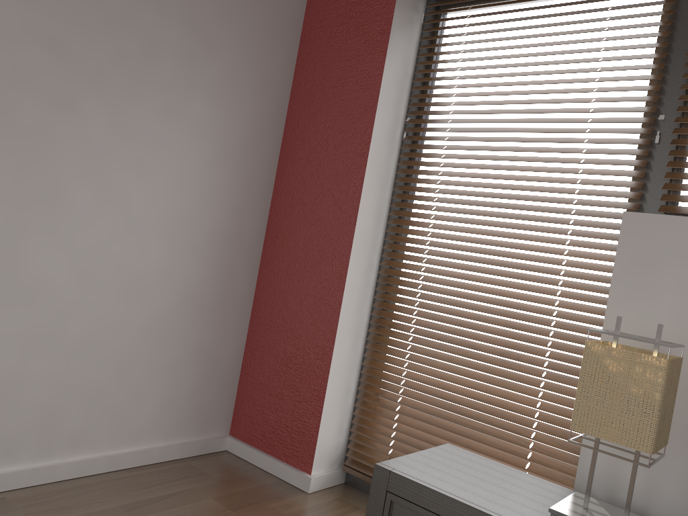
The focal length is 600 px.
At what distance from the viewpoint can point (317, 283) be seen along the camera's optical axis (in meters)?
2.45

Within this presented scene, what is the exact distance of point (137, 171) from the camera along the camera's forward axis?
2.15m

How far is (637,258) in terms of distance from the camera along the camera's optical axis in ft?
5.33

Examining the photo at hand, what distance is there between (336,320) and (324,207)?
0.47 m

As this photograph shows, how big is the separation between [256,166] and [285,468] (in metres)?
1.27

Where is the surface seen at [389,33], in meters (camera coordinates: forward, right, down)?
(2.36, 0.18, -0.89)

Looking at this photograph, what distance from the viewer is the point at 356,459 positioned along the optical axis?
2437 mm

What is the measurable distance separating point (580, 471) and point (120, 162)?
1770 mm

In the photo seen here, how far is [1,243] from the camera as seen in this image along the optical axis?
1.83 m

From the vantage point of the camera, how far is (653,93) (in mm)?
1945

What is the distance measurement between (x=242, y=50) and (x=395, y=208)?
2.96 feet

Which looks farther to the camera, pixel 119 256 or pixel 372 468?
pixel 372 468

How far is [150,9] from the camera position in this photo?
6.88ft

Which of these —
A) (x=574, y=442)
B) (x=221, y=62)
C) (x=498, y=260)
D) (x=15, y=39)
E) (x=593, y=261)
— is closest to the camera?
(x=574, y=442)

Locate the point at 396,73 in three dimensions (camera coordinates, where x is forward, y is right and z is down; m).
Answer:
(2.43, 0.22, -0.75)

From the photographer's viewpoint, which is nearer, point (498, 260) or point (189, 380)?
point (498, 260)

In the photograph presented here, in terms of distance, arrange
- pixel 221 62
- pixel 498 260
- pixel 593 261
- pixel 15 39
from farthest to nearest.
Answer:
pixel 221 62, pixel 498 260, pixel 593 261, pixel 15 39

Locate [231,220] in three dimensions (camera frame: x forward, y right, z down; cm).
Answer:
(251, -47, -16)

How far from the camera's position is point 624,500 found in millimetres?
1578

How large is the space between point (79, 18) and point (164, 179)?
1.97 ft

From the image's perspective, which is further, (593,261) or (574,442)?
(593,261)

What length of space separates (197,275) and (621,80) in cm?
170

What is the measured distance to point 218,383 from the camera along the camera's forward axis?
2580mm
